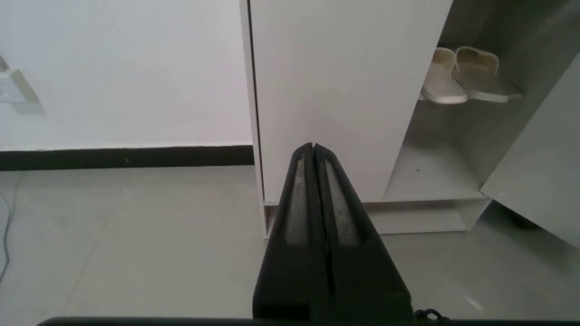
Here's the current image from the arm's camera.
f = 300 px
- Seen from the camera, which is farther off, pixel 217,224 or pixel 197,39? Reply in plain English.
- Between pixel 217,224 and pixel 197,39, the more distant from the lens is pixel 217,224.
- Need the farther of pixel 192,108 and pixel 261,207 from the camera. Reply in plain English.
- Out of pixel 192,108 and pixel 261,207, the one further from the camera is pixel 192,108.
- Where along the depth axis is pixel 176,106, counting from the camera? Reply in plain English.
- The z-distance from the camera to pixel 176,106 is 703 mm.
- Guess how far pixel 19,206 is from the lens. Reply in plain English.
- The distance between the lens and pixel 19,206 is 738 mm.
